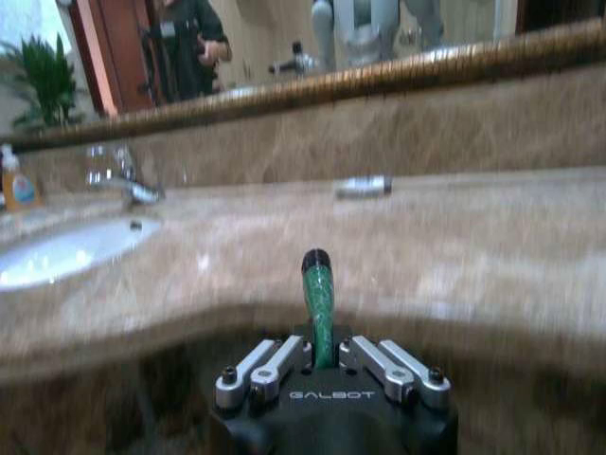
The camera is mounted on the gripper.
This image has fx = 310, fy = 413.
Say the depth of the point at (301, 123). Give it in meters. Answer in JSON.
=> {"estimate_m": 0.703}
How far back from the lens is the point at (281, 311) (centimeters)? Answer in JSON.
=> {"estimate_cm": 34.4}
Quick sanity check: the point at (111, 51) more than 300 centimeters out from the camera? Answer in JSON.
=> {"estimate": false}
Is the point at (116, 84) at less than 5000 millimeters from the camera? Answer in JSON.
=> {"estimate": true}
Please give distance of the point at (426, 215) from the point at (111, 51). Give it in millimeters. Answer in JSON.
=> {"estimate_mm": 2671}
